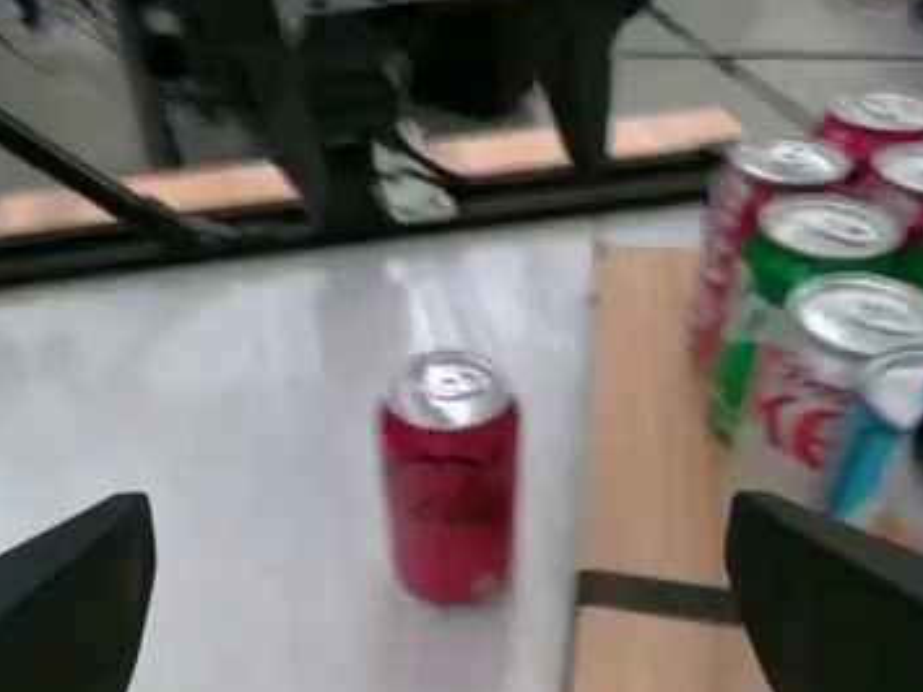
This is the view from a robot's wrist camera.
Operator: I need to line up with the red can at pixel [451, 477]. How far sideways in inches?
Robot: right 1.1 inches
Operator: How far should I advance the hand so its fingertips are level with the red can at pixel [451, 477] in inches?
Robot: 9.4 inches
